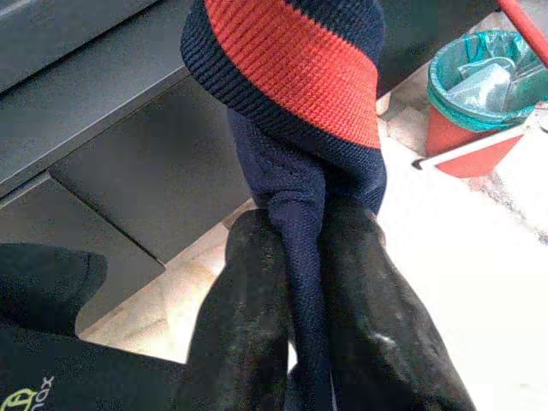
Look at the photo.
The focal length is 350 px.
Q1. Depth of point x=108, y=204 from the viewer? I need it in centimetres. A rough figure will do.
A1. 50 cm

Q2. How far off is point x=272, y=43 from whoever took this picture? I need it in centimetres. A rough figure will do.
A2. 6 cm

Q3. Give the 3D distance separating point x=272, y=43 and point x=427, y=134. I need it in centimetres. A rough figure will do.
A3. 98 cm

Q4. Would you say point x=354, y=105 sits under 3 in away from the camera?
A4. yes

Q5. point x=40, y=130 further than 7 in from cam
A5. yes

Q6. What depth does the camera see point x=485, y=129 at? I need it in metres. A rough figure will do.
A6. 0.71 m

